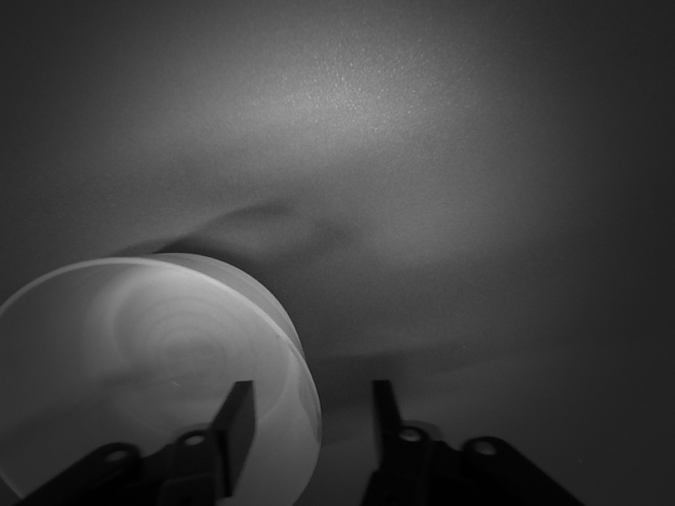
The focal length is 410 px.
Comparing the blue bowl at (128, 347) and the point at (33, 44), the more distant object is the blue bowl at (128, 347).
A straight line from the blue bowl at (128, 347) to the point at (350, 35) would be 16.0 centimetres long.
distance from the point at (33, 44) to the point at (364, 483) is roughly 23.5 centimetres
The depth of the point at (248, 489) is 16.4 centimetres.
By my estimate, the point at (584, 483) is 20.1 centimetres from the camera.
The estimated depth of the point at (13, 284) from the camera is 17.5 centimetres.
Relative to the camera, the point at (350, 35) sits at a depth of 14.7 centimetres.
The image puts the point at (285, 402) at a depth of 18.2 centimetres.
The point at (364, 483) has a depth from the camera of 20.3 centimetres.
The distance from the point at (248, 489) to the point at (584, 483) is 16.4 centimetres.
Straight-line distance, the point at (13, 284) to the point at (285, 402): 12.9 centimetres.
